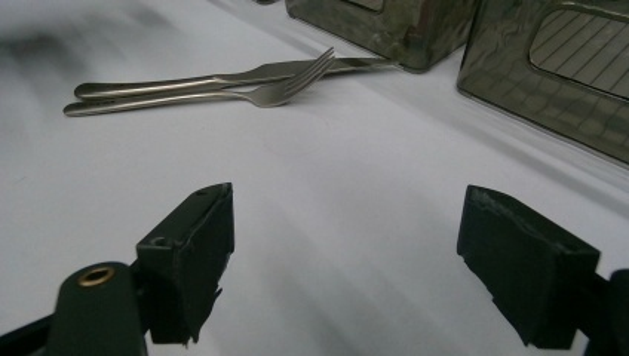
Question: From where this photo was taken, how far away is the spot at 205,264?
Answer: Roughly 7.3cm from the viewpoint.

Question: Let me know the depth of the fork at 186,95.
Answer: Roughly 21.9cm.

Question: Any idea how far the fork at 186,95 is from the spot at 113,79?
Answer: approx 7.9cm

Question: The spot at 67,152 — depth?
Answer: Somewhere near 20.1cm.

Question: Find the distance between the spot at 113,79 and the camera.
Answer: 25.0cm from the camera.

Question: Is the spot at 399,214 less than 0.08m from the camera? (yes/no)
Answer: no

